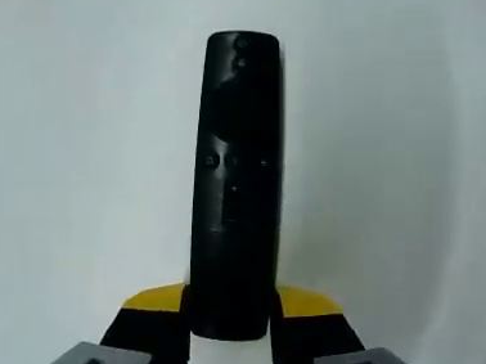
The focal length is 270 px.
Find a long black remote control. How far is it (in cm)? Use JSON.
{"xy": [238, 171], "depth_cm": 11.4}
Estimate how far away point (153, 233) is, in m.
0.131
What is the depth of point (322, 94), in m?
0.138
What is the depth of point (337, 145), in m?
0.133
